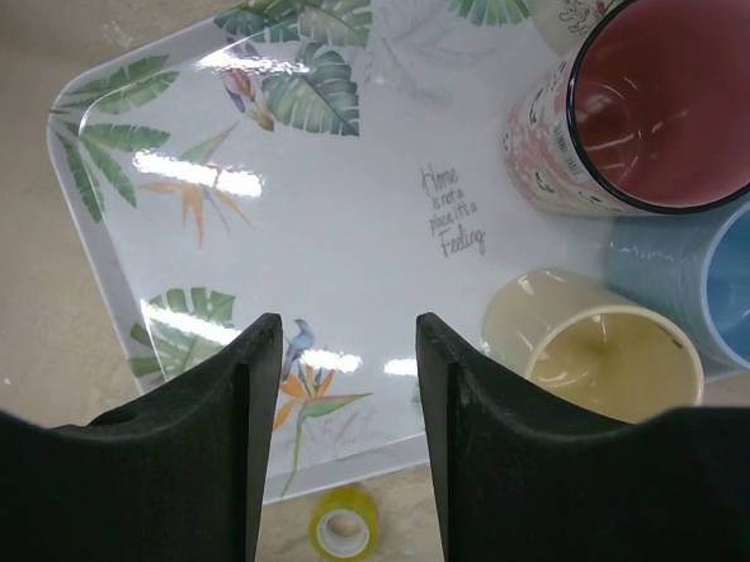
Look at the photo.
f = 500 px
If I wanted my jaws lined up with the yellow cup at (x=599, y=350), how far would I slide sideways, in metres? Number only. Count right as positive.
0.150
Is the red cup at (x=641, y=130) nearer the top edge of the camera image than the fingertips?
yes
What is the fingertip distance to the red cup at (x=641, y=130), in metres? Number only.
0.231
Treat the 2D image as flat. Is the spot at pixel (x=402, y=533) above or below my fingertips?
below
